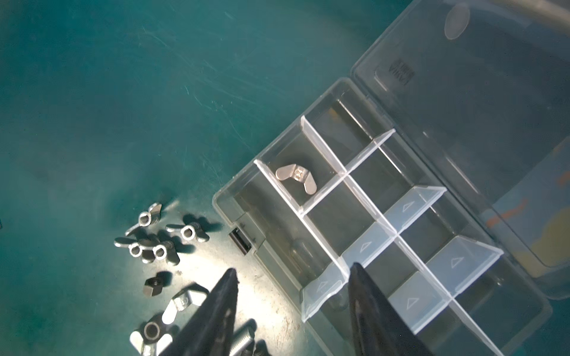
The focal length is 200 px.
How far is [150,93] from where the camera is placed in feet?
0.92

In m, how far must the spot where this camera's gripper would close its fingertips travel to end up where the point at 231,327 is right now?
0.03

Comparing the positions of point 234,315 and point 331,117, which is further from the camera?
point 331,117

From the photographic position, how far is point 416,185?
23.9 centimetres

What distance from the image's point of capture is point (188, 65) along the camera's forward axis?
0.28 metres

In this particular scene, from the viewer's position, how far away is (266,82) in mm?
271

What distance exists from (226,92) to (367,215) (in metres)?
0.24

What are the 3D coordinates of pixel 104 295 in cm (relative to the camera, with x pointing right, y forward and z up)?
(-24.3, 26.9, -15.7)

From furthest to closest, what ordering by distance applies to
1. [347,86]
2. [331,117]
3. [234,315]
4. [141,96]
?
[141,96], [331,117], [347,86], [234,315]

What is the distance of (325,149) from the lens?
0.706 ft

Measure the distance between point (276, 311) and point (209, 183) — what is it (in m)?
0.18

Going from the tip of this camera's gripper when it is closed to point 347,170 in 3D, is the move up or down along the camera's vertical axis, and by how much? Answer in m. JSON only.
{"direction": "up", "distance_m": 0.052}

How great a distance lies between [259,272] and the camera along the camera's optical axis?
25.7 centimetres

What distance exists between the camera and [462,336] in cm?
23.0

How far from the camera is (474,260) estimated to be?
200 millimetres

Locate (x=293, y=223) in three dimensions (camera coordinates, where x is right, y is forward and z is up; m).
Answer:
(0.012, 0.257, -0.063)

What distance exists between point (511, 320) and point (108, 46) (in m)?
0.62

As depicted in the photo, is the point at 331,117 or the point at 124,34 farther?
the point at 124,34

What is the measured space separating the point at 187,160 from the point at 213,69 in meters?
0.12

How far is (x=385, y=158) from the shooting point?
0.818 feet

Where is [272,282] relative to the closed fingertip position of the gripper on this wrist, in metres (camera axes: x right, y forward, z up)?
(-0.016, 0.160, -0.082)

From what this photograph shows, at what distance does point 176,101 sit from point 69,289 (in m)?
0.28

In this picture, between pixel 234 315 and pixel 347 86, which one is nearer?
pixel 234 315

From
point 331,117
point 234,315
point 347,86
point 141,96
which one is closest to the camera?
point 234,315

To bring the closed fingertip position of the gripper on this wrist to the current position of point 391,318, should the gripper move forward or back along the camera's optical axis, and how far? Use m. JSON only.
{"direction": "back", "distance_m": 0.028}

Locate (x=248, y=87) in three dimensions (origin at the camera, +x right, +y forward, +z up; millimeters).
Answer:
(-49, 272, 106)
